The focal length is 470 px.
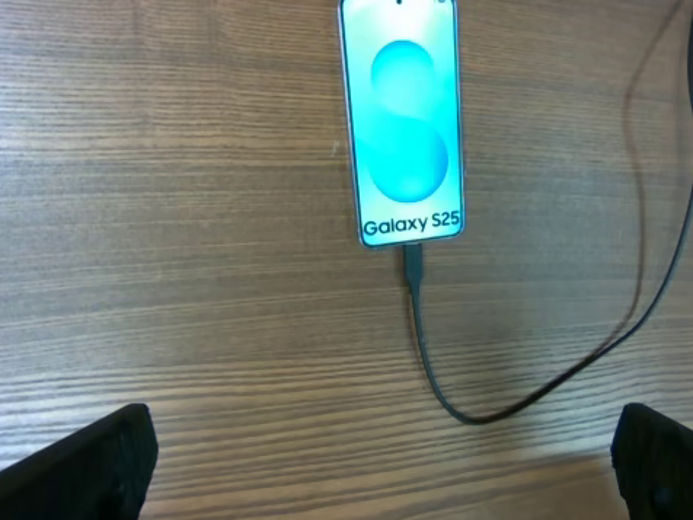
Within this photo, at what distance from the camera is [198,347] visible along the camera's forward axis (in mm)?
296

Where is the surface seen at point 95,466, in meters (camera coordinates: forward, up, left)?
(0.080, -0.034, 0.041)

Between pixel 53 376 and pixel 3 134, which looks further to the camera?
pixel 53 376

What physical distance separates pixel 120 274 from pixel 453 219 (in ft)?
0.662

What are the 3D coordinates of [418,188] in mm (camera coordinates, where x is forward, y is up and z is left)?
(294, 45, -46)

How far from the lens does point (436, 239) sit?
0.312m

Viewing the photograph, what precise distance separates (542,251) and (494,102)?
11.1 cm

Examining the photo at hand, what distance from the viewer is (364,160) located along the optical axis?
0.285 metres

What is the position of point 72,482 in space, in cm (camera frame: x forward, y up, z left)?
(7.5, -3.4, 4.1)

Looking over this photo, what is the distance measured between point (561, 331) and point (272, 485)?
0.786 feet

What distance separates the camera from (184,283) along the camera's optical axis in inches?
11.25

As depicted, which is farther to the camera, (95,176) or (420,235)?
(420,235)

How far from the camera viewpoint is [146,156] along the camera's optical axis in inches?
10.52

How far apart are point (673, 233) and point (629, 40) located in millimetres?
154

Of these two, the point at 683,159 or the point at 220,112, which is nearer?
the point at 220,112

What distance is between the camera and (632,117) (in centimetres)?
32.4

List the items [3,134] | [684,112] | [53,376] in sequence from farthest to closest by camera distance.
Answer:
[684,112], [53,376], [3,134]

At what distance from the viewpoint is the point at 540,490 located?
0.384m

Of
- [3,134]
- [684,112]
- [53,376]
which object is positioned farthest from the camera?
[684,112]

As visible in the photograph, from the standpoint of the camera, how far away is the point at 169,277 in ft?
0.929

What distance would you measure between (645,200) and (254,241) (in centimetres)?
29.1

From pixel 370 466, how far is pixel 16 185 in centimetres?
27.9

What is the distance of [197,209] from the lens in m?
0.278
